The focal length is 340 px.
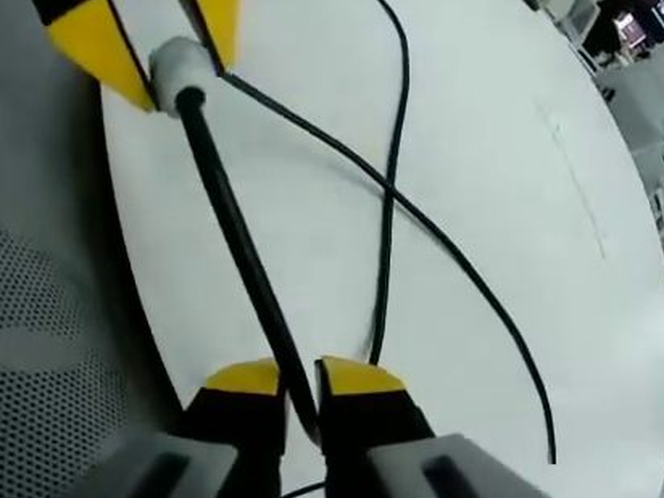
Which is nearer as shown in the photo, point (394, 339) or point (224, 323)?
point (224, 323)

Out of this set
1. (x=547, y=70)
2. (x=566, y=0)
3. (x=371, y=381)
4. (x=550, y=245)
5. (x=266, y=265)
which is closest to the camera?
(x=371, y=381)

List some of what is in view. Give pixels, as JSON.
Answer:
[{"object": "black cable", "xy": [239, 221]}]

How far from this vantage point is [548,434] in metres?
0.279

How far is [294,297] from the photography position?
210 mm

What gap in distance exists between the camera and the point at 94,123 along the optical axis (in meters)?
0.192

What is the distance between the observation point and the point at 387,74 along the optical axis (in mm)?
300

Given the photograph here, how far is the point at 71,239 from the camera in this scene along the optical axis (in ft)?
0.538

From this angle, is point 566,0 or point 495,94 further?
point 566,0

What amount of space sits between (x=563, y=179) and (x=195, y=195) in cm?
47.6

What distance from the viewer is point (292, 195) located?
226mm

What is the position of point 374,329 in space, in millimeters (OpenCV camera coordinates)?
(29, 55, 227)

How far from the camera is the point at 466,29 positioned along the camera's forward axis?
0.415 metres

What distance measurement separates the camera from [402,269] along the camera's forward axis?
24.7cm

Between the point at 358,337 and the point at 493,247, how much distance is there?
0.543ft

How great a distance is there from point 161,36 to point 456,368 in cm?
36.0

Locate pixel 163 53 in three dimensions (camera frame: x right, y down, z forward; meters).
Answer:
(-0.053, -0.061, 0.086)

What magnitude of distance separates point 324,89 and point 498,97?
0.889ft
